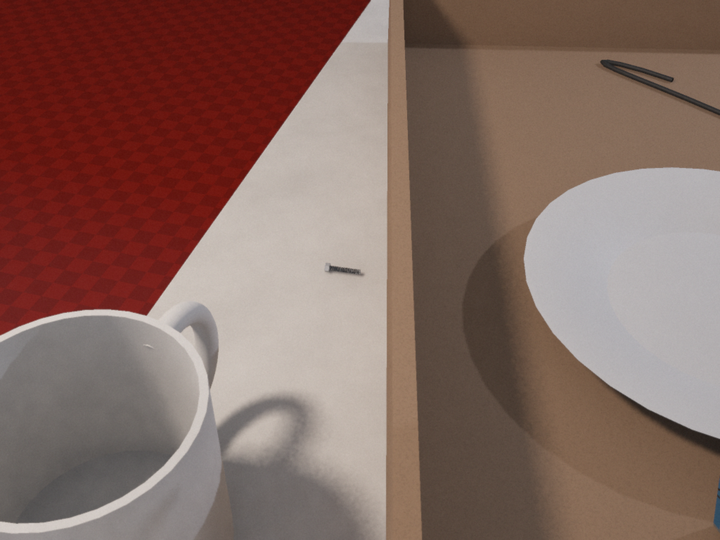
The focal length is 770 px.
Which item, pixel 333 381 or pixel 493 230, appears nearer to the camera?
pixel 333 381

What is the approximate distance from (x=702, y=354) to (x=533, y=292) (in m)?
0.086

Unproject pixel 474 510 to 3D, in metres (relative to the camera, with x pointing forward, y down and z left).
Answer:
(0.315, 0.098, -0.047)

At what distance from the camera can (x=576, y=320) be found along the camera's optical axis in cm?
38.0

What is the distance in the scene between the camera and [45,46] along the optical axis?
2266mm

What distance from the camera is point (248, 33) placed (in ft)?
7.711

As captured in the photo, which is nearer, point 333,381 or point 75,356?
point 75,356

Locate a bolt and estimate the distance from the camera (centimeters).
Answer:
(337, 268), 43.1 centimeters

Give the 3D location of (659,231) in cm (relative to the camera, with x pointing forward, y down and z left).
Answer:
(45.1, -2.2, -17.5)

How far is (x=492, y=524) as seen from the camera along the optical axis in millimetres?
310

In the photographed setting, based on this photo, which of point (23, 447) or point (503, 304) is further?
point (503, 304)

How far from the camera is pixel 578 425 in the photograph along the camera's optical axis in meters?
0.349

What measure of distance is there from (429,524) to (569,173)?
28.0 cm

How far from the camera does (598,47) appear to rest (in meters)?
0.655

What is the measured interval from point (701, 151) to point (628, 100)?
0.079m

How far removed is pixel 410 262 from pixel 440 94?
299 millimetres

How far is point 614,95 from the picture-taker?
590mm

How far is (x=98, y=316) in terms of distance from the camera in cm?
28.3
